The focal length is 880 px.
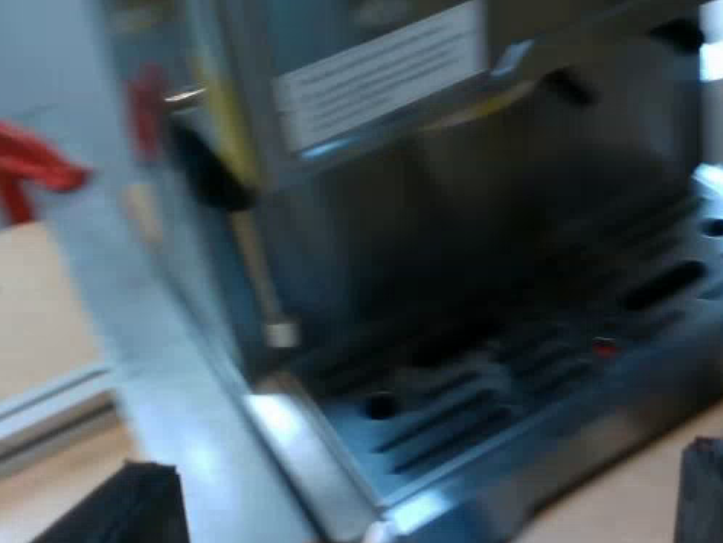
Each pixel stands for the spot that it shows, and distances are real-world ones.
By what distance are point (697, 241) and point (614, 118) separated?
84 mm

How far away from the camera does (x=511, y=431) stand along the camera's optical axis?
1.333 feet

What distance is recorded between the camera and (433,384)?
1.439ft

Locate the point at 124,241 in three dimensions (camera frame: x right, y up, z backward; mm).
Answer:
(-158, 19, -601)

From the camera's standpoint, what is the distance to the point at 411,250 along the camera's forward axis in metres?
0.472

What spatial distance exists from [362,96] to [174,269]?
28.5cm

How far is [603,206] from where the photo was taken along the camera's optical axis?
52.9 centimetres

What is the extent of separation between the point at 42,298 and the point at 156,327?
0.172 metres

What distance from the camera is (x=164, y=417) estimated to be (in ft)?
1.512

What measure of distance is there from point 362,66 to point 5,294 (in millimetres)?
476

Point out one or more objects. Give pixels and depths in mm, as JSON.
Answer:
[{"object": "metal rail", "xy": [18, 417], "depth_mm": 518}, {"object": "espresso machine", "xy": [482, 243], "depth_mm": 496}]

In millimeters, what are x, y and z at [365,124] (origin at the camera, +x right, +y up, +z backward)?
(1, 47, -287)

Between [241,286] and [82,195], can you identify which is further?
[82,195]

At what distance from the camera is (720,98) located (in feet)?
1.947

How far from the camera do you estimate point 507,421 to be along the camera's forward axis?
0.411 meters

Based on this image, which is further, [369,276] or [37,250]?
[37,250]

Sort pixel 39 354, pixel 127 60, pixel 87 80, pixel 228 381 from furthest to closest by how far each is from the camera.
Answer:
pixel 87 80 > pixel 39 354 > pixel 228 381 > pixel 127 60

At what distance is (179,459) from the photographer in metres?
0.435
